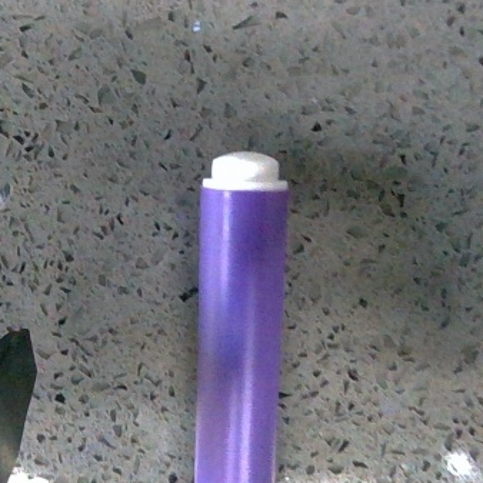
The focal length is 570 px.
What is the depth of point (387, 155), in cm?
10.9
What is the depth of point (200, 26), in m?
0.106
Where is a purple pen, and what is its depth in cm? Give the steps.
Location: (243, 193)
Opposite edges: (198, 359), (278, 361)
Size in the image = sqrt((278 - 198)^2 + (361 - 359)^2) = 80 px
Physical size: about 1.5 cm
Depth = focal length * physical size / size in the image = 570 * 1.5 / 80 = 10.7 cm
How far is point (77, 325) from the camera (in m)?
0.113
